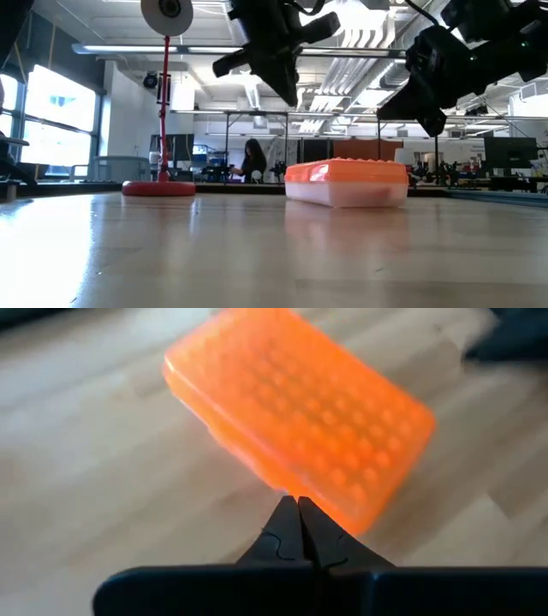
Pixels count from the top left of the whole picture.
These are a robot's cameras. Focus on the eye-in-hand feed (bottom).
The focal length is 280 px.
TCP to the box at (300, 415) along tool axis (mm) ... 117
